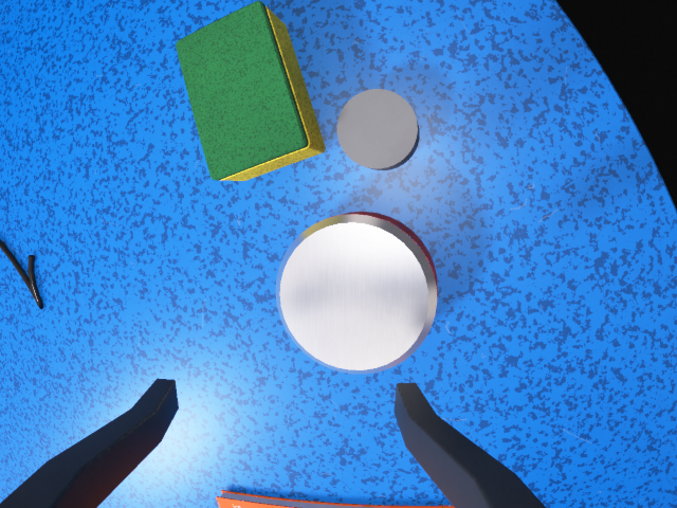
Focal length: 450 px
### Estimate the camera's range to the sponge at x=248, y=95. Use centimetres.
About 21.5 centimetres from the camera.

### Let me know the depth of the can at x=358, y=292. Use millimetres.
Depth: 223 millimetres.

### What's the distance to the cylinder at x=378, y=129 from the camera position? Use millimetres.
Close to 221 millimetres.

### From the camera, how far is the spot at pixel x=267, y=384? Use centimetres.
It's about 28.2 centimetres away.

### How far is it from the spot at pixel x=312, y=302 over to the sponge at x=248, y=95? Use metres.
The distance is about 0.111 metres.

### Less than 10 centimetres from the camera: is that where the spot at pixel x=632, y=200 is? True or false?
False.

